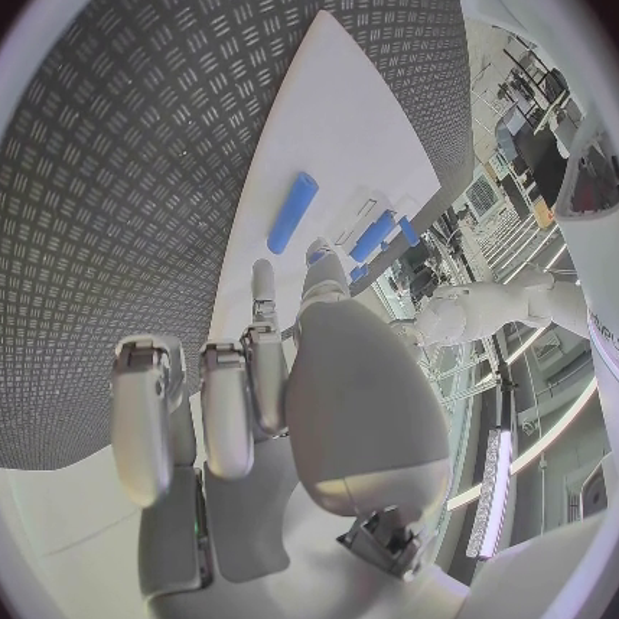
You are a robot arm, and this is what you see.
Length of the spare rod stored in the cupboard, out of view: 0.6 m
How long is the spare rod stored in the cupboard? 0.6 m
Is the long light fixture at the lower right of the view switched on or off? The light fixture is switched on.
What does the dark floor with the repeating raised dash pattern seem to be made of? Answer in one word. Metal
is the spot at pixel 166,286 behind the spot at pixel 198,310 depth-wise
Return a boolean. False
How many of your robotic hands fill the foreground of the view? Just one
